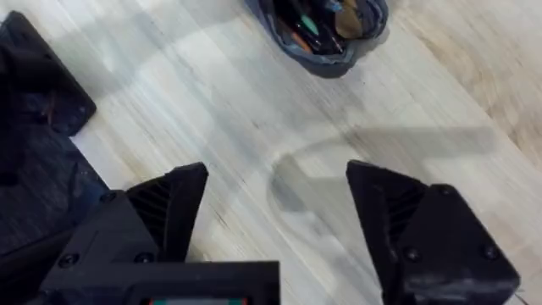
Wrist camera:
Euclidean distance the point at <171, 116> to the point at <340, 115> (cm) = 23
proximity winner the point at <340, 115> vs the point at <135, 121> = point at <340, 115>
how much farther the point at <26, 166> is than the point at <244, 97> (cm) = 120
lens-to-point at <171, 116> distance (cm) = 43
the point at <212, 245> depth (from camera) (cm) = 44
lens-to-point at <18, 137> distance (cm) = 160
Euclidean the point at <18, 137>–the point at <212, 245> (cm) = 171
